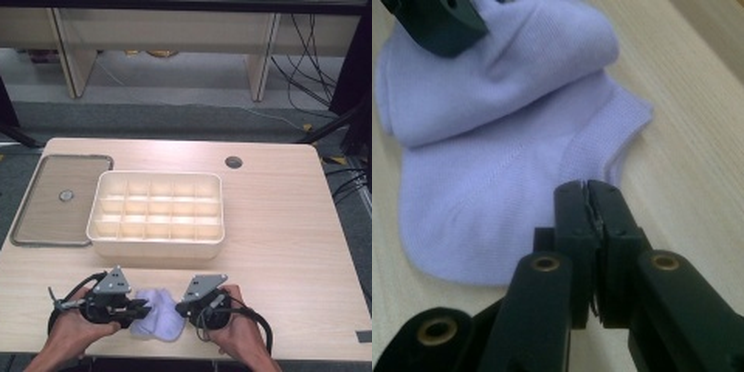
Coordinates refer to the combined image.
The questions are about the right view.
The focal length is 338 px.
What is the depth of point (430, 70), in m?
0.115
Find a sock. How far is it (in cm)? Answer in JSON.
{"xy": [479, 177], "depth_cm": 10.9}
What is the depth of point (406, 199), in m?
0.121
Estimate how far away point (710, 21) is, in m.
0.162
